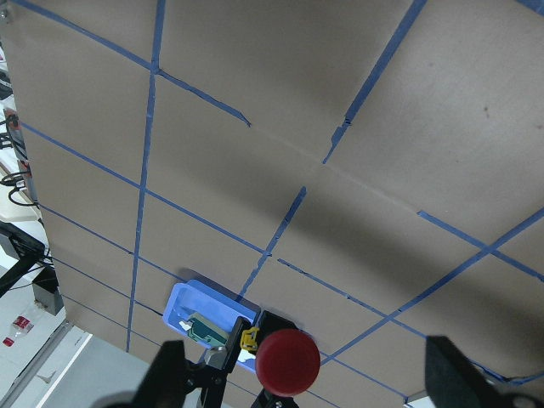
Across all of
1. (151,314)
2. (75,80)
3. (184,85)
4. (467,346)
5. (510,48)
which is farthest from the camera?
(151,314)

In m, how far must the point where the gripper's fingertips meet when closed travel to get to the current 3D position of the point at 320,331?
0.672

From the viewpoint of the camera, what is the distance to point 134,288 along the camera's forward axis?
97.4cm

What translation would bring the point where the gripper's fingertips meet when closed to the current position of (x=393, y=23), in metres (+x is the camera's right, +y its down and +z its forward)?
(0.095, -0.223, 0.198)

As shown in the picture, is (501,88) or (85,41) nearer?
(501,88)

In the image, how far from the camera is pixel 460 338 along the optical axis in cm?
64.7

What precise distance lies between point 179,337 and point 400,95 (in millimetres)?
927

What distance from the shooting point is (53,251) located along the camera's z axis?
3.260 feet

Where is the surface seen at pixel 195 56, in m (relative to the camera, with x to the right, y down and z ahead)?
(-0.094, -0.168, 0.455)

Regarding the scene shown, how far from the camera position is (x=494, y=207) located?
453 mm

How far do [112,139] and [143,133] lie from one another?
7.0 centimetres

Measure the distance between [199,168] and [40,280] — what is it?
3.139 ft

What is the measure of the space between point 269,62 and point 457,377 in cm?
37.6

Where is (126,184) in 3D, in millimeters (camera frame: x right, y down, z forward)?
(-261, -28, 680)

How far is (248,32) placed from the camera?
0.413 meters

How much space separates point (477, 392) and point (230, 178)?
0.489 metres

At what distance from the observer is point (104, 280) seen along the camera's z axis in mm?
1008

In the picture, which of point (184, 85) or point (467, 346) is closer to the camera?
point (184, 85)

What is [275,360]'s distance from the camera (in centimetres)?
24.4

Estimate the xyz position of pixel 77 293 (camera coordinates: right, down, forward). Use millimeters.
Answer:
(-585, 271, 1152)

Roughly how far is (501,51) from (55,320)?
164.5 cm

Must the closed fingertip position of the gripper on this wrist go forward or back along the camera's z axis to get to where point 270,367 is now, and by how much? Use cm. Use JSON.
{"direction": "forward", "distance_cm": 8.4}

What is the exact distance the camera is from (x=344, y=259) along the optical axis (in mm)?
610

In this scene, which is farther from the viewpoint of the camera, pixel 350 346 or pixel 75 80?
pixel 350 346

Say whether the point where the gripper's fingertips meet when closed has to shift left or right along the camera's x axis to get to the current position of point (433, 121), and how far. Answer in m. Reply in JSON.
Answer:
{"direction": "right", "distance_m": 0.152}

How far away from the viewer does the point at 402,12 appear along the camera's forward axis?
0.349 m

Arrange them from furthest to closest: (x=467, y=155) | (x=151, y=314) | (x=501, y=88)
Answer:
(x=151, y=314), (x=467, y=155), (x=501, y=88)
